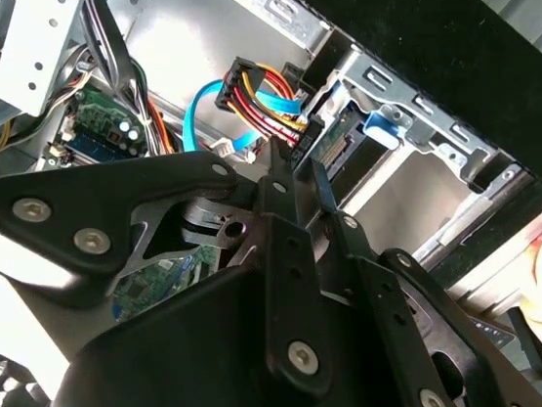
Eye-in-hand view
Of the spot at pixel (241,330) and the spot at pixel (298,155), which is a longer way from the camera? spot at pixel (298,155)
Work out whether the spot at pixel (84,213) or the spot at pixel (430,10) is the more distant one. spot at pixel (430,10)
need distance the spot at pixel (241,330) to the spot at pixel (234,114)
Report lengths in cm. 28.7
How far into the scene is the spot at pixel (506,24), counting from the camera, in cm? 14.0
